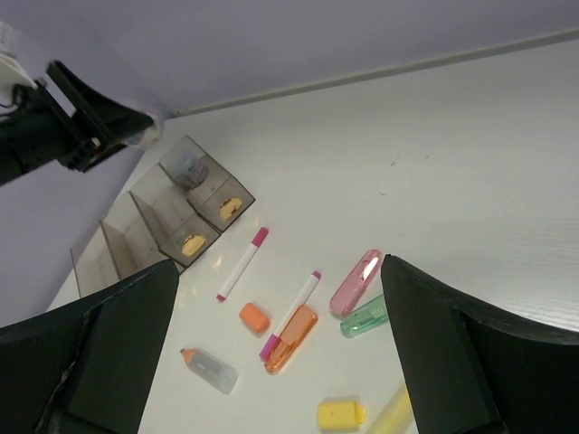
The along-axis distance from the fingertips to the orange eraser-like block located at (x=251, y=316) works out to 114 mm.
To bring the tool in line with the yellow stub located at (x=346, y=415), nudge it right.
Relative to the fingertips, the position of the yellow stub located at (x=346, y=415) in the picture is lower.
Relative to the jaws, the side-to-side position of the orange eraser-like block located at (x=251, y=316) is 43 mm to the left.
